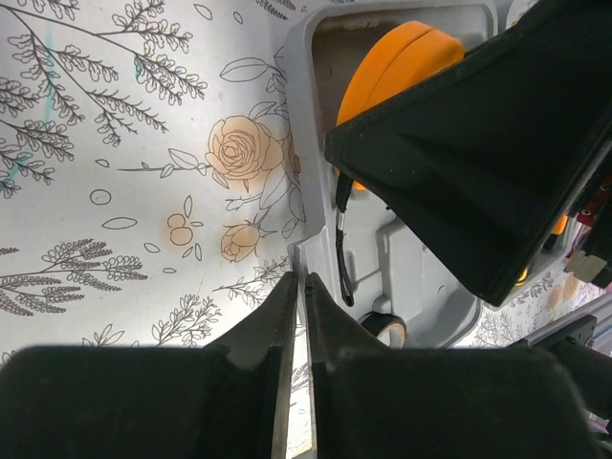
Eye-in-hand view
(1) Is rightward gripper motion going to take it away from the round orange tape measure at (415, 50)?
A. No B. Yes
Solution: A
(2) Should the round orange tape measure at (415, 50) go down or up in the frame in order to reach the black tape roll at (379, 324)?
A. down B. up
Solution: A
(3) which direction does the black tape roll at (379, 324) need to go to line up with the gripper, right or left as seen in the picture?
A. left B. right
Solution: A
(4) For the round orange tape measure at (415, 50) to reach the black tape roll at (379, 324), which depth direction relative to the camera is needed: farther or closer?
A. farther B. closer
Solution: A
